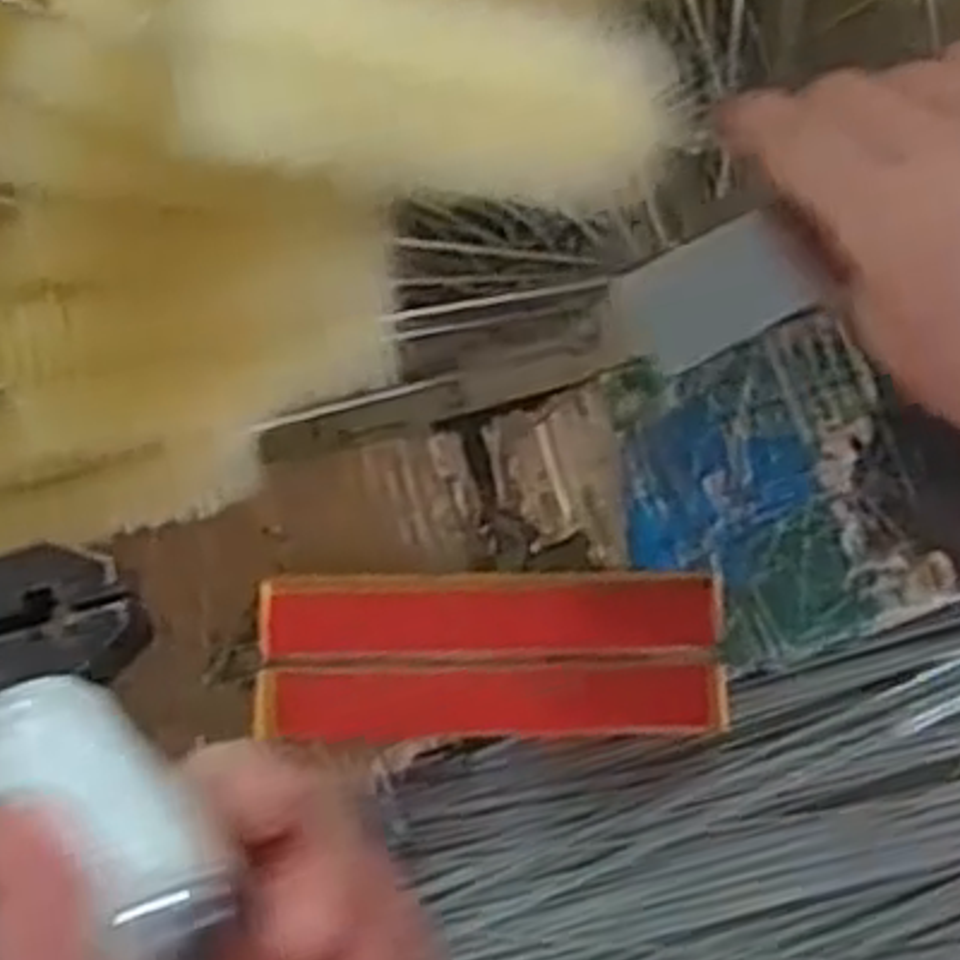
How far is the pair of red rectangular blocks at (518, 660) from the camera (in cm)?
42.0
